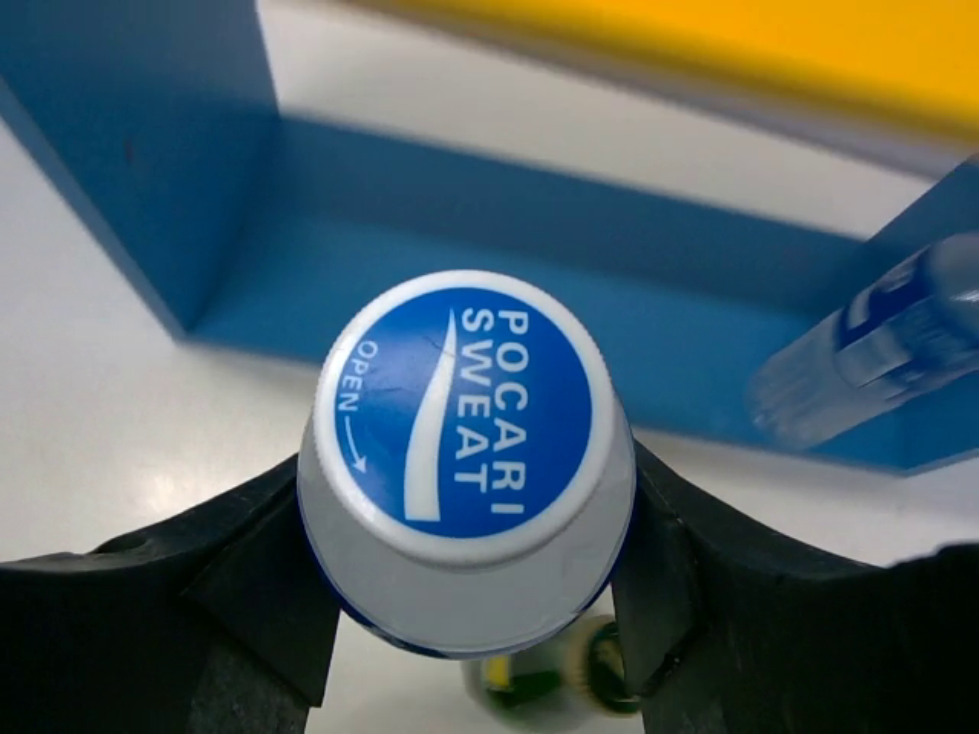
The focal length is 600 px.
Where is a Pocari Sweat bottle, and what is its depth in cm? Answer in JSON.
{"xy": [467, 462], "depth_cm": 7.5}
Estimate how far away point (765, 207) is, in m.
0.504
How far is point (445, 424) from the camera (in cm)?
7.7
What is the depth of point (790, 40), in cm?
16.0
